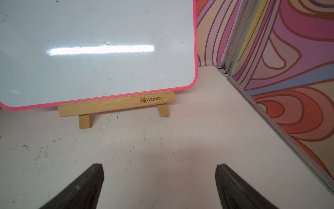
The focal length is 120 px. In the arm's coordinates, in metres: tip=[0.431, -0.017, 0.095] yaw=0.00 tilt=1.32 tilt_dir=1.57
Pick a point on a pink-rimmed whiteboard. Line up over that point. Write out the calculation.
Pink-rimmed whiteboard: pixel (90, 45)
Spot straight below the gripper: (162, 198)
Offset right in the image ≈ -0.120 m
Offset up in the image ≈ 0.165 m
Image right, in the arm's axes = (cos(yaw), sin(yaw)) = (cos(0.00), sin(0.00)) = (1.000, 0.000)
Image up, in the arm's axes = (-sin(yaw), cos(yaw)) = (0.000, 1.000)
Move = offset right · image right + offset up · image up = -0.120 · (1.000, 0.000) + 0.165 · (0.000, 1.000) = (-0.120, 0.165) m
Target = tip + move = (0.431, -0.017) + (-0.120, 0.165) = (0.311, 0.148) m
Distance to move = √((-0.120)² + 0.165²) = 0.204 m
Lined up before the move (within 0.02 m)? 0.204 ≥ 0.02, so no
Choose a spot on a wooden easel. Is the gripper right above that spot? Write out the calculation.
Wooden easel: pixel (116, 103)
Spot straight below the gripper: (162, 198)
Offset right in the image ≈ -0.086 m
Offset up in the image ≈ 0.123 m
Image right, in the arm's axes = (cos(yaw), sin(yaw)) = (cos(0.00), sin(0.00)) = (1.000, 0.000)
Image up, in the arm's axes = (-sin(yaw), cos(yaw)) = (0.000, 1.000)
Move = offset right · image right + offset up · image up = -0.086 · (1.000, 0.000) + 0.123 · (0.000, 1.000) = (-0.086, 0.123) m
Target = tip + move = (0.431, -0.017) + (-0.086, 0.123) = (0.345, 0.106) m
Distance to move = √((-0.086)² + 0.123²) = 0.150 m
Lined up (within 0.02 m)? 0.150 ≥ 0.02, so no
